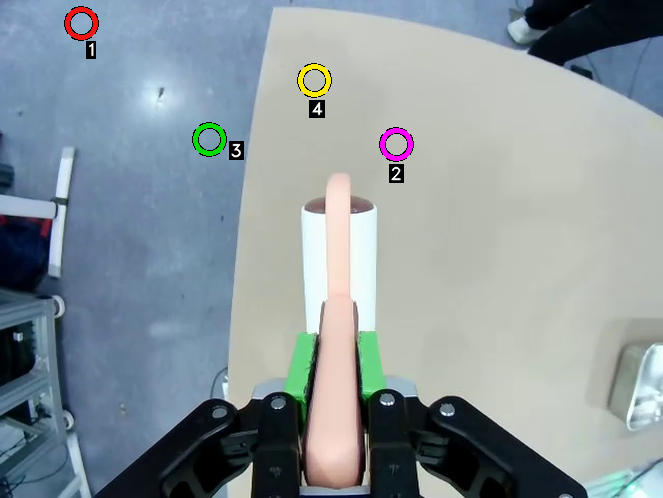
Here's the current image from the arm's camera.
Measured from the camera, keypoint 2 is 38.2 cm away.
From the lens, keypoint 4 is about 37.7 cm away.
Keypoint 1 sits 108.6 cm from the camera.
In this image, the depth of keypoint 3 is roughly 114.2 cm.
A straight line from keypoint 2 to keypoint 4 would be 11.3 cm long.
